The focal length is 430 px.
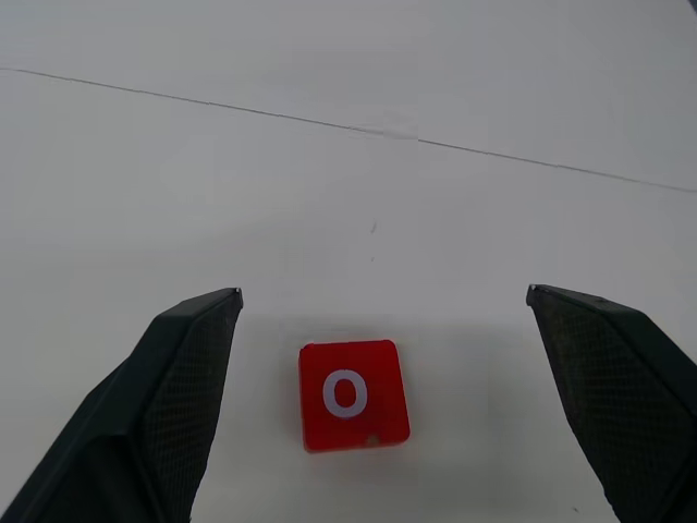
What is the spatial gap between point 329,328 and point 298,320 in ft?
0.036

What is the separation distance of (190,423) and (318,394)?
2.33 inches

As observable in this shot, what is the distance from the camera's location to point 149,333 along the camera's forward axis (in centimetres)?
7.0

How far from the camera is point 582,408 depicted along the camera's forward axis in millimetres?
80

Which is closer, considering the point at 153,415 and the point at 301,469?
the point at 153,415

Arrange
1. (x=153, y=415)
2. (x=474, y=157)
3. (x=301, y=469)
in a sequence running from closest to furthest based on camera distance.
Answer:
(x=153, y=415) < (x=301, y=469) < (x=474, y=157)

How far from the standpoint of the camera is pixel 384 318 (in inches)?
6.08

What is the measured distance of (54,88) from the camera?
193mm

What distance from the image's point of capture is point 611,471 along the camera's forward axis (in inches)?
2.81

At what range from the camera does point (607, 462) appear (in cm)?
7.2

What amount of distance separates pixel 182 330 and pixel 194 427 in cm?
1.7

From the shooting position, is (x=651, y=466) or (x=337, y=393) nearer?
(x=651, y=466)

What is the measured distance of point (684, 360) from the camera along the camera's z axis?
65mm

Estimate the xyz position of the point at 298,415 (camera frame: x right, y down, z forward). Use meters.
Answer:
(-0.014, 0.048, 0.133)

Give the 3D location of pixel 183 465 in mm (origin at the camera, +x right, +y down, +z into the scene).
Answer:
(-25, 33, 68)

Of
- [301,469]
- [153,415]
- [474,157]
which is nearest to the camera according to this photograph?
[153,415]

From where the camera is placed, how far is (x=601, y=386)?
2.92 inches

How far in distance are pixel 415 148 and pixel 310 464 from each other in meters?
0.152

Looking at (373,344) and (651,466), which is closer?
(651,466)

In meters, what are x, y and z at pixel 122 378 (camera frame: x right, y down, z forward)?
(-0.032, 0.017, 0.062)

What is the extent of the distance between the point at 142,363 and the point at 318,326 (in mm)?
88

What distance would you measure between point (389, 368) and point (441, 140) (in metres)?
0.134

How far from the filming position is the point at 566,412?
0.087m
